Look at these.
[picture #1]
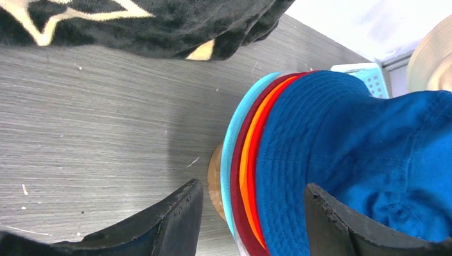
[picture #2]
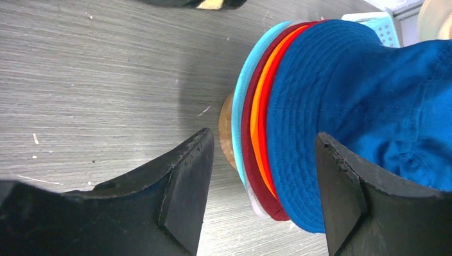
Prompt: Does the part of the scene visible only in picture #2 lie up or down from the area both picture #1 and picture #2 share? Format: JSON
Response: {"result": "down"}

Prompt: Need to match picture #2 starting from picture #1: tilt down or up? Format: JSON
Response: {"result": "down"}

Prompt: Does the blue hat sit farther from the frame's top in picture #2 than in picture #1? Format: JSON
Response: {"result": "no"}

